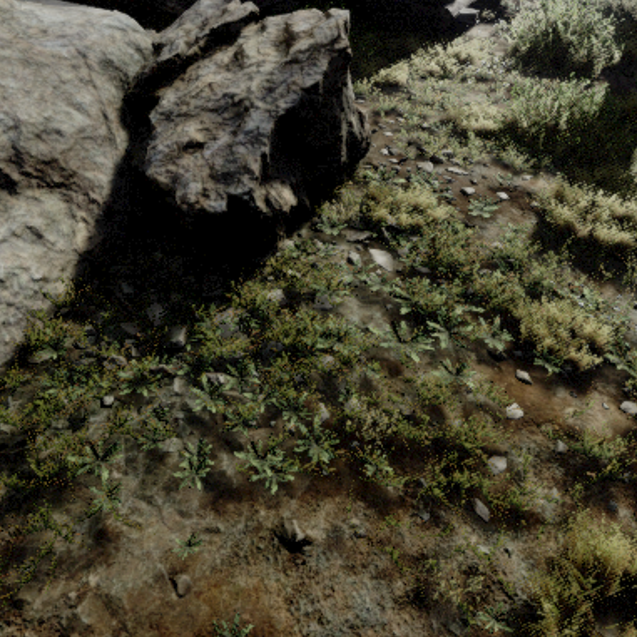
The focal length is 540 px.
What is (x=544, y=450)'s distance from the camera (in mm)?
3235

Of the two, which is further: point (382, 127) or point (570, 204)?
point (382, 127)

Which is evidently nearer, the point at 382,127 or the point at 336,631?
the point at 336,631

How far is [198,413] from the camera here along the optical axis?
10.6 ft

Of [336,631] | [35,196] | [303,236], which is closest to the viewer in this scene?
[336,631]

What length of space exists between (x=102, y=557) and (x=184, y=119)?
3064 mm

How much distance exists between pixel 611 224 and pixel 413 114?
2.75m

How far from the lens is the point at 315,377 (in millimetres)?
3481

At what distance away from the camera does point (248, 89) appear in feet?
13.2

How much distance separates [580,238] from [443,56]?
14.4 feet

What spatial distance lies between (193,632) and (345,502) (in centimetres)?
93

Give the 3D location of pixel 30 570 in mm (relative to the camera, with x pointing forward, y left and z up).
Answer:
(2493, 1301, -1131)

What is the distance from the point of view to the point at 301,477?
2.99 m

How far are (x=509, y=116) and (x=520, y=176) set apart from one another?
114cm

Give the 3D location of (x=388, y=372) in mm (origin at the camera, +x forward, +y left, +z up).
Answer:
(3558, -461, -340)

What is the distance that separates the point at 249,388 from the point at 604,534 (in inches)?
80.3

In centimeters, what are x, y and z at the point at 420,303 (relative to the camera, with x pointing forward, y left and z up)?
(401, -76, 13)

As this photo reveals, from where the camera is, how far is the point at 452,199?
510cm

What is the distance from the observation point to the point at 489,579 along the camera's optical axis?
106 inches

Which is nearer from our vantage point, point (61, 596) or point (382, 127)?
point (61, 596)

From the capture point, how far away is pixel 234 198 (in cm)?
365

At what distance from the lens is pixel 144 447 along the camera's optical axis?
300 centimetres

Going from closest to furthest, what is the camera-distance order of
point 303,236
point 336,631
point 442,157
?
point 336,631 < point 303,236 < point 442,157
